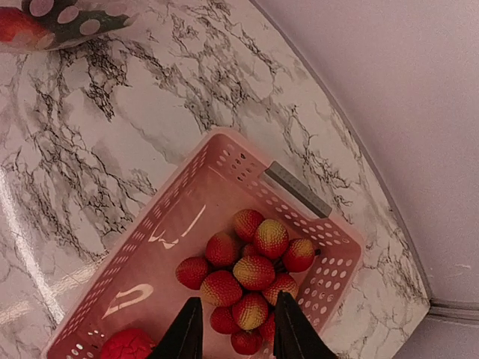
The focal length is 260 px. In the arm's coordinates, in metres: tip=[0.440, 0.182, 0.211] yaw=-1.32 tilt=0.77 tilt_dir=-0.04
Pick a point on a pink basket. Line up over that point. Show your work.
Pink basket: pixel (225, 160)
Where the gripper would land: (191, 272)
Gap right in the image ≈ 0.035 m
Gap up in the image ≈ 0.119 m
Image right, in the arm's axes = (cos(yaw), sin(yaw)) = (cos(-1.32), sin(-1.32)) = (0.248, -0.969)
Image up, in the arm's axes = (-sin(yaw), cos(yaw)) = (0.969, 0.248)
Move = gap right * image right + gap up * image up = 0.035 * (0.248, -0.969) + 0.119 * (0.969, 0.248) = (0.124, -0.004) m
New position = tip + move = (0.440, 0.182) + (0.124, -0.004) = (0.564, 0.178) m
Length of the move = sqrt(0.124^2 + (-0.004)^2) = 0.124 m
Lined up already (within 0.02 m)? 0.124 >= 0.02, so no
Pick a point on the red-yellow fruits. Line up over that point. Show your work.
Red-yellow fruits: pixel (254, 271)
Where the gripper would land: (191, 272)
Gap right in the image ≈ 0.054 m
Gap up in the image ≈ 0.003 m
Image right, in the arm's axes = (cos(yaw), sin(yaw)) = (cos(-1.32), sin(-1.32)) = (0.248, -0.969)
Image up, in the arm's axes = (-sin(yaw), cos(yaw)) = (0.969, 0.248)
Move = gap right * image right + gap up * image up = 0.054 * (0.248, -0.969) + 0.003 * (0.969, 0.248) = (0.016, -0.052) m
New position = tip + move = (0.440, 0.182) + (0.016, -0.052) = (0.456, 0.130) m
Length of the move = sqrt(0.016^2 + (-0.052)^2) = 0.054 m
Lined up already (within 0.02 m)? 0.054 >= 0.02, so no
